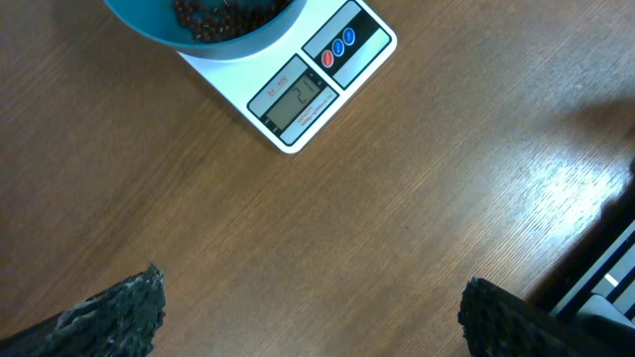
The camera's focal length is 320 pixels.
1. Please report the distance between the lens and the spot at (x=307, y=197). Measure in m.
The depth is 0.308 meters.
2. Please report the distance between the lens and the spot at (x=286, y=315). Measure in m.
The depth is 0.302 meters.
3. Please report the distance between the lens and the spot at (x=227, y=52). Measure in m.
The depth is 0.242 meters.
4. Please report the distance between the lens and the spot at (x=125, y=184). Measure in m.
The depth is 0.314 meters.
5. Please report the distance between the lens and the spot at (x=445, y=340). Measure in m.
The depth is 0.297 meters.
6. Please report the distance between the lens and the spot at (x=108, y=153). Measure in m.
The depth is 0.316 meters.
7. please estimate depth for the spot at (x=320, y=122)
Measure in m.
I'd estimate 0.298 meters.
